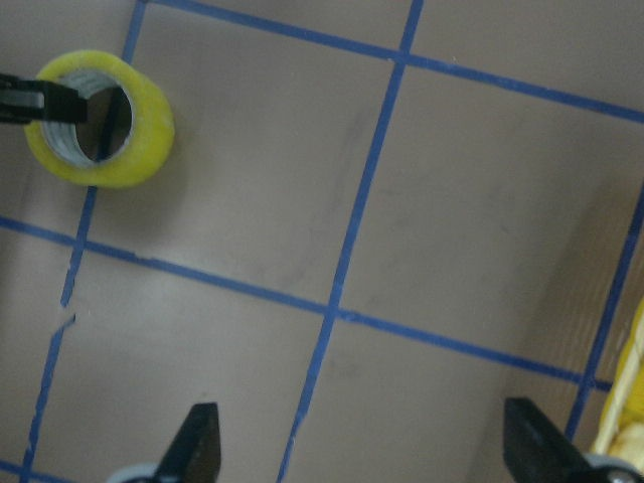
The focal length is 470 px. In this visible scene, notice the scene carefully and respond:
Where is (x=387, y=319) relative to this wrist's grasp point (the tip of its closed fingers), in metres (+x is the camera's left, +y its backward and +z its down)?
(-0.046, -0.263, 0.011)

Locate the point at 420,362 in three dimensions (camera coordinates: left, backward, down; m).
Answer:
(-0.087, -0.423, 0.108)

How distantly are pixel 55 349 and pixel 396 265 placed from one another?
33.1cm

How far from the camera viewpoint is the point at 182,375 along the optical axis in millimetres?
437

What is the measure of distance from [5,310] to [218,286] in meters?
0.209

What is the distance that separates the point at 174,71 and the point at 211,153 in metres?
0.082

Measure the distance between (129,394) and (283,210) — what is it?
0.746ft

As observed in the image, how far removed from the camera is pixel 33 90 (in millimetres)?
316

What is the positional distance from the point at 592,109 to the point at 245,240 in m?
0.326

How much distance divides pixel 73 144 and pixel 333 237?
0.250 meters

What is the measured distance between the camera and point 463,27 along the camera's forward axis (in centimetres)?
40.7

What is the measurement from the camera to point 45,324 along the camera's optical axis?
1.452 ft

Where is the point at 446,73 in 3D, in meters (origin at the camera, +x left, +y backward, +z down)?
(-0.108, -0.410, -0.149)

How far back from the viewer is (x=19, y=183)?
17.36 inches

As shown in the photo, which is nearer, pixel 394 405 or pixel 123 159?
pixel 123 159

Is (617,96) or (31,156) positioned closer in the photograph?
(617,96)

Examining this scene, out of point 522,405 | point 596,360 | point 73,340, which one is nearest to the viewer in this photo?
point 522,405

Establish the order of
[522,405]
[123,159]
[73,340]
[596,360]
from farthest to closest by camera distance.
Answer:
[73,340] → [596,360] → [123,159] → [522,405]

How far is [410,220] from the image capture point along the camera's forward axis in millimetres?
418

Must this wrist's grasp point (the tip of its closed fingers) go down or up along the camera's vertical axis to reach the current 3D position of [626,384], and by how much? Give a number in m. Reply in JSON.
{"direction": "down", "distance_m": 0.048}

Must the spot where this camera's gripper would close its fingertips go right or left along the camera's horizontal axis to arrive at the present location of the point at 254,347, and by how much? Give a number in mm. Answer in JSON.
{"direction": "left", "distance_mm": 76}

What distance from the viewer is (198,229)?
16.95 inches

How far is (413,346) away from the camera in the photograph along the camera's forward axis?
423mm

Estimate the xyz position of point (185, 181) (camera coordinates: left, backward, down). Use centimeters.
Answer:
(12.7, -43.0, -5.7)

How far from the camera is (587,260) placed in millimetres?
410

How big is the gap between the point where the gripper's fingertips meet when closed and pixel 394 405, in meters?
0.286
